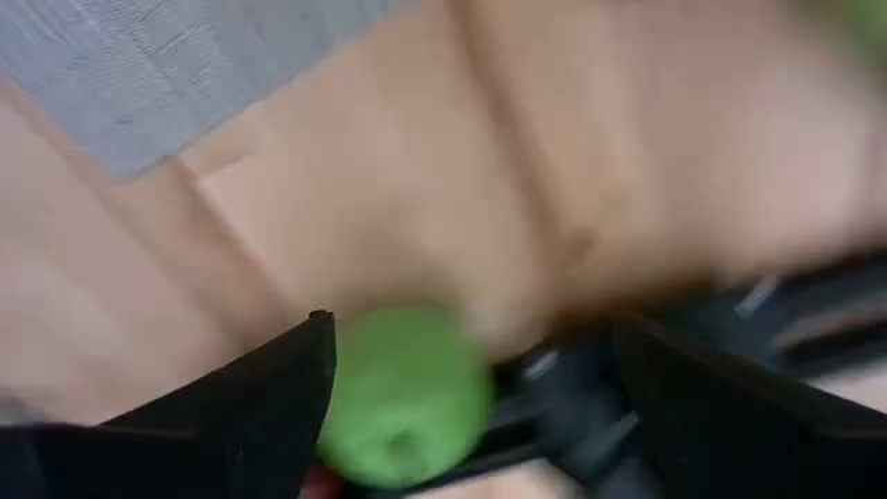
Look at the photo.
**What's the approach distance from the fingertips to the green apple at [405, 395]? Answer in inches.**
about 2.8 in

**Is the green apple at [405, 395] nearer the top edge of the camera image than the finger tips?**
no

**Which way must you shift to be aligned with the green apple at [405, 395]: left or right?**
left

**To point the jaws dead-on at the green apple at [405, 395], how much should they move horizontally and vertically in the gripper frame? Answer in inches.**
1.1 in left and 3.0 in down

